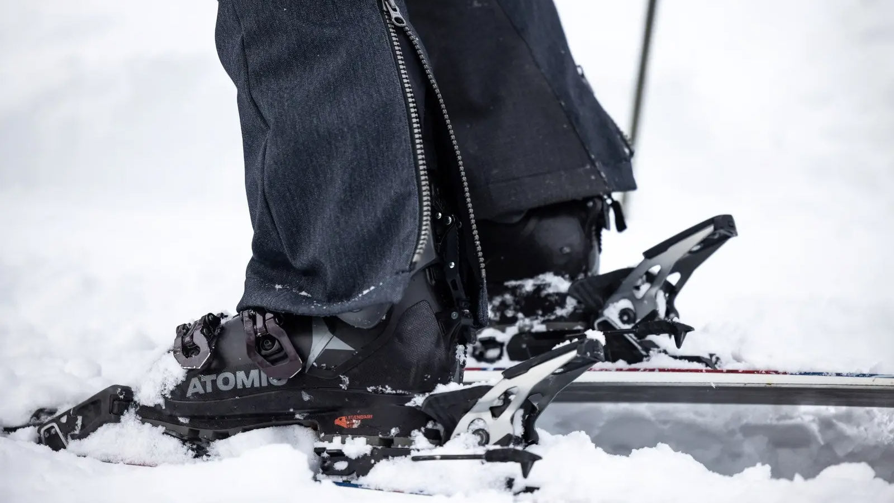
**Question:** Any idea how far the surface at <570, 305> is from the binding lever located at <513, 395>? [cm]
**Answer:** 34.2 centimetres

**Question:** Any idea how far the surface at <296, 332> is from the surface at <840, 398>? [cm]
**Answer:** 60.2 centimetres

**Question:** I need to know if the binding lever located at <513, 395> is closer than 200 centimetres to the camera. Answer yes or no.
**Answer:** yes

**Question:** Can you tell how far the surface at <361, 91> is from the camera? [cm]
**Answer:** 89.5 centimetres

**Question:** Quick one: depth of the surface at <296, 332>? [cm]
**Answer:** 94.5 centimetres

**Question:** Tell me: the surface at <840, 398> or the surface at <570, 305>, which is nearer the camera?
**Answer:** the surface at <840, 398>

